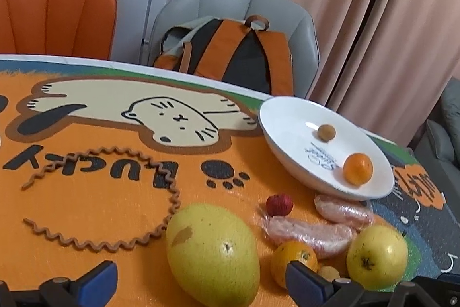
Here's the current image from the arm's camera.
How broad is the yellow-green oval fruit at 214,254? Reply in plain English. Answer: Best guess: 7.4 cm.
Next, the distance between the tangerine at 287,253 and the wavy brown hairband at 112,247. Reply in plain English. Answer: That's roughly 13.7 cm.
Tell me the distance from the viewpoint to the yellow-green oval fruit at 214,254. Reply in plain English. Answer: I'd estimate 17.9 cm.
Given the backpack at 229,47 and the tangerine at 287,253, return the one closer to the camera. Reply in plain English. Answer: Pretty sure it's the tangerine.
